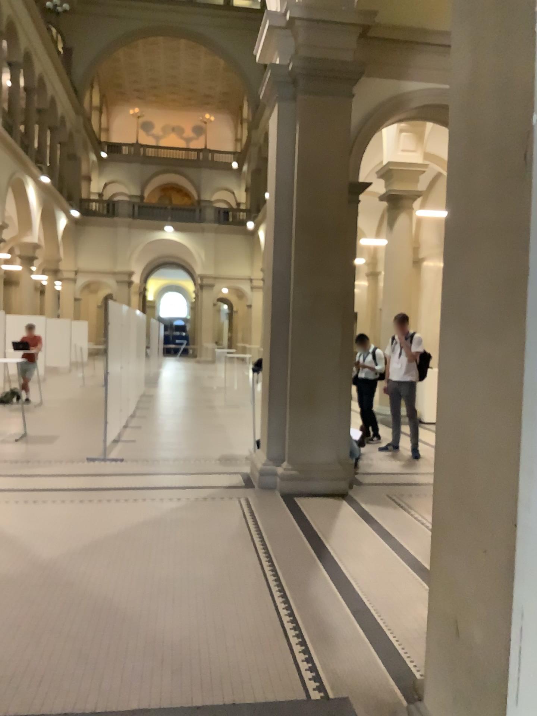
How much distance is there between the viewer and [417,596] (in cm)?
362

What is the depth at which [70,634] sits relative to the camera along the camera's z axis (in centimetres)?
303

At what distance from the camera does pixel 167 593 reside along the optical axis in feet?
11.6

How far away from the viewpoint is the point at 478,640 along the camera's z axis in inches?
68.3

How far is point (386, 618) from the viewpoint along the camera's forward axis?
3309mm

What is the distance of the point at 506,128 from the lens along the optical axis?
1646mm

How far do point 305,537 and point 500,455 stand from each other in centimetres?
321

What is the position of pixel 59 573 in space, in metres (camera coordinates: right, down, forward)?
(-1.31, 1.40, 3.77)

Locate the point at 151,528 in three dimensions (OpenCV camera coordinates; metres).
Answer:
(-0.91, 1.39, 4.70)

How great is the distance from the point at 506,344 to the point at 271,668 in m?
1.95

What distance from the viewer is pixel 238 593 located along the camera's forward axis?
3580 mm

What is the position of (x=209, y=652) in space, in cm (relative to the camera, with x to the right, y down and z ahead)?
(-28, 145, 290)

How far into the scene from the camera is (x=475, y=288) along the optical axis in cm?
181

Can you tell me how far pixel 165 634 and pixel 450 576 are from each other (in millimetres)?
1733

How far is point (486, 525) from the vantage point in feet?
5.56

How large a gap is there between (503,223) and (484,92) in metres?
0.43
